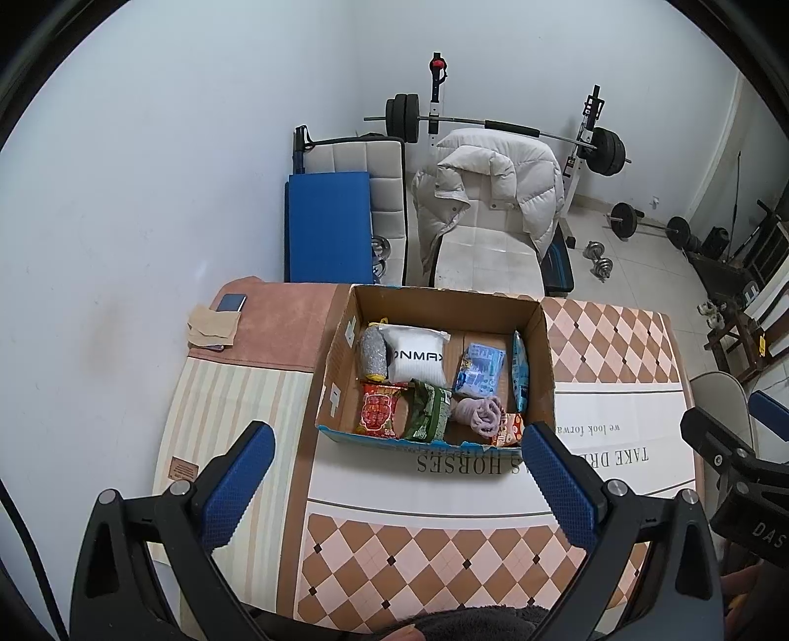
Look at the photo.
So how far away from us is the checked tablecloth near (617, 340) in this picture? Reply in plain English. Estimated at 564 millimetres.
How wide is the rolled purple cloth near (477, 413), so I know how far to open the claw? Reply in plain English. I'd say 52 millimetres.
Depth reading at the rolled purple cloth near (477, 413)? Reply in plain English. About 414 millimetres from the camera.
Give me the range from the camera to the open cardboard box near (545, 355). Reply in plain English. The camera is 446 millimetres from the open cardboard box near (545, 355).
